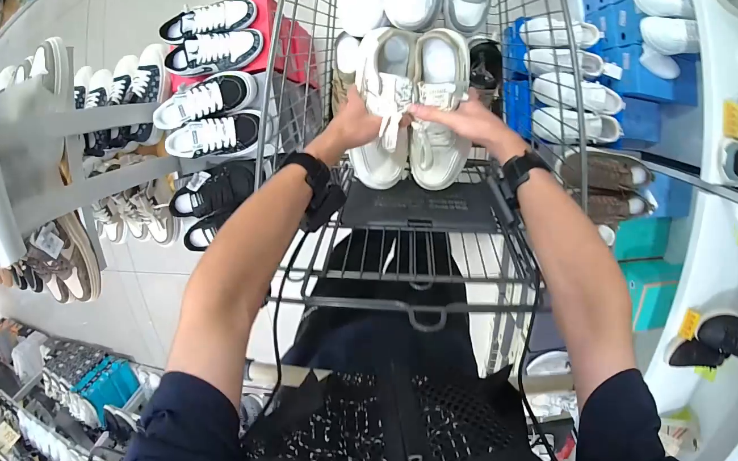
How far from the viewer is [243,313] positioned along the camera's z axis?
0.29 meters

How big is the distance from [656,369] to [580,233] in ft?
2.43

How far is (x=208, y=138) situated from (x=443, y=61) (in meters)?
0.55

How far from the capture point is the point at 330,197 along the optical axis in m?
0.44

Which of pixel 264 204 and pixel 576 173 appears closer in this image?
pixel 264 204

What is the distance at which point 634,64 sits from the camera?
75.3 centimetres

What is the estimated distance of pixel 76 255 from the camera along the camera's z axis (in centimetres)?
53.0

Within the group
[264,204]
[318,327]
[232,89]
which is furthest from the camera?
[232,89]

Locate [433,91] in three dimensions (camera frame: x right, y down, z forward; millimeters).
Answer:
(90, -196, 459)

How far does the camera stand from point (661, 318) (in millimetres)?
840

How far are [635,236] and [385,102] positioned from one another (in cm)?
102.4

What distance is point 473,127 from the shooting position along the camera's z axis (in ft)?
1.40

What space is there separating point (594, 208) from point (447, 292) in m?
0.47

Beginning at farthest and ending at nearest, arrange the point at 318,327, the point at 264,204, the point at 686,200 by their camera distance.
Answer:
the point at 686,200 → the point at 318,327 → the point at 264,204

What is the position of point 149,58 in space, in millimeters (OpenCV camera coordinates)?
(-614, -483, 751)

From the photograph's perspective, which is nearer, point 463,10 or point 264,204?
point 264,204

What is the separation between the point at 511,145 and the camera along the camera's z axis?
0.39 metres

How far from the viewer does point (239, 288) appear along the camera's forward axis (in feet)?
0.96

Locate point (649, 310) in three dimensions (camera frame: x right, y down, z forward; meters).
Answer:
(0.888, 0.251, 0.822)

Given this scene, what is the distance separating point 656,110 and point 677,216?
0.44m

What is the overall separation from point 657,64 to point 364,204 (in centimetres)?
96.2

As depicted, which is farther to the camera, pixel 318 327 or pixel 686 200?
pixel 686 200

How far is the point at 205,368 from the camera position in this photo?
225mm
